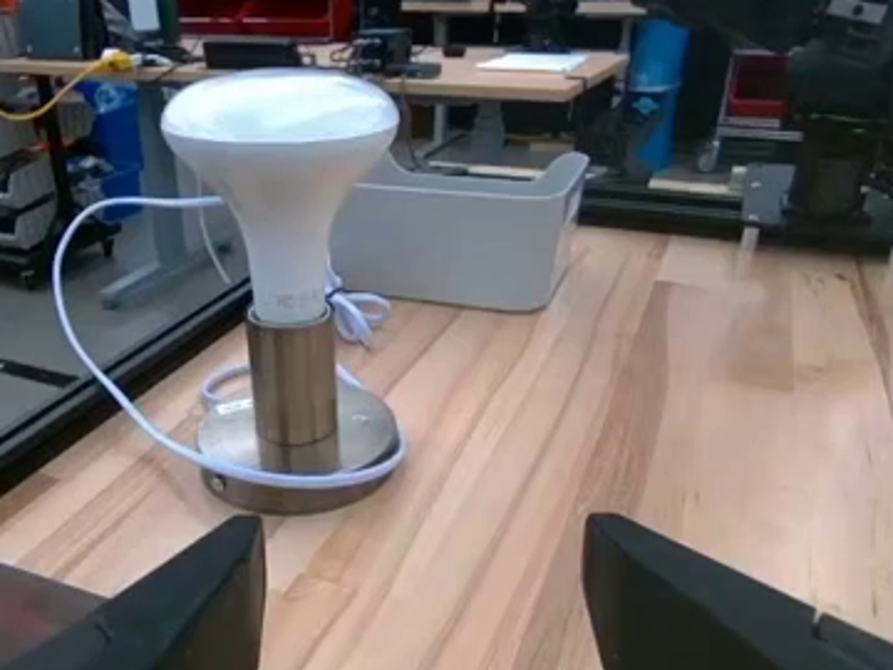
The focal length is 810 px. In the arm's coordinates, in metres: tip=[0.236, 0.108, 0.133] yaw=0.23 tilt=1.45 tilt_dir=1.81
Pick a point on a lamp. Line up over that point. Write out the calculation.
Lamp: pixel (279, 135)
Going straight down, the gripper lands: below the image
Error right in the image ≈ -0.040 m
Error up in the image ≈ 0.218 m
Image right, in the arm's axes = (cos(yaw), sin(yaw)) = (cos(0.23), sin(0.23)) = (0.974, 0.228)
Image up, in the arm's axes = (-sin(yaw), cos(yaw)) = (-0.228, 0.974)
Move = error right · image right + error up · image up = -0.040 · (0.974, 0.228) + 0.218 · (-0.228, 0.974) = (-0.089, 0.203) m
Target = tip + move = (0.236, 0.108) + (-0.089, 0.203) = (0.147, 0.311) m
Length of the move = √((-0.089)² + 0.203²) = 0.222 m
Lined up already (within 0.02 m)? 0.222 ≥ 0.02, so no
